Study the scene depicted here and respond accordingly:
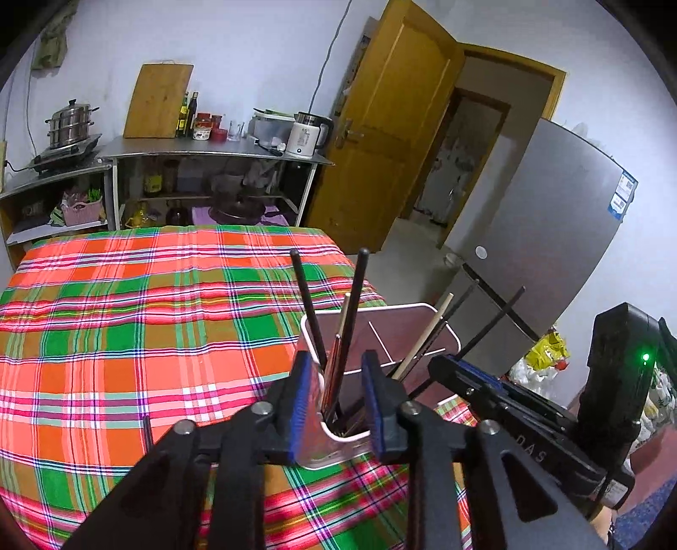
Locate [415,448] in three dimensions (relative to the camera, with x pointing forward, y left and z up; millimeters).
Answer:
(63, -23, -45)

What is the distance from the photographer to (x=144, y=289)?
1.008 feet

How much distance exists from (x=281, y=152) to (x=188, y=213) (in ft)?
2.152

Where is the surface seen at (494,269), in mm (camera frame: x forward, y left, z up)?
(925, -658, 90)

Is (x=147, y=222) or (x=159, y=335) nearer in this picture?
(x=159, y=335)

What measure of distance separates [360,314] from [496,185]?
2844 millimetres

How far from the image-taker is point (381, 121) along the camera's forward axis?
1.323 metres

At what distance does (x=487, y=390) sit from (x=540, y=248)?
0.952 m

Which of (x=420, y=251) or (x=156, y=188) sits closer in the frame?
(x=156, y=188)

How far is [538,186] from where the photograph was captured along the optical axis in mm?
705

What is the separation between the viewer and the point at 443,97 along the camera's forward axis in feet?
4.523

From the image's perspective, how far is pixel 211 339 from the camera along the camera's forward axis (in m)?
0.297

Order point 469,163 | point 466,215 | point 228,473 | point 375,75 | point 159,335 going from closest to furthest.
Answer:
point 228,473 → point 159,335 → point 375,75 → point 466,215 → point 469,163

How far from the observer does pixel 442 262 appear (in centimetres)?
264.3

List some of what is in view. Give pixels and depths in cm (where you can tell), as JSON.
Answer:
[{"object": "short dark stick", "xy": [147, 432], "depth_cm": 18.3}, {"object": "kettle", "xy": [305, 138], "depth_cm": 110.7}, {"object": "pink divided utensil holder", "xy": [423, 307], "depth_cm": 25.7}, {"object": "black chopstick", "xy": [356, 305]}, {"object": "grey fridge", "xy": [550, 262], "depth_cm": 72.2}]

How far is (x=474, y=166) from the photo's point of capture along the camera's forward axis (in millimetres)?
3071

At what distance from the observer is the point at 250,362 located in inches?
11.78

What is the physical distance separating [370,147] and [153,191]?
130.7 cm
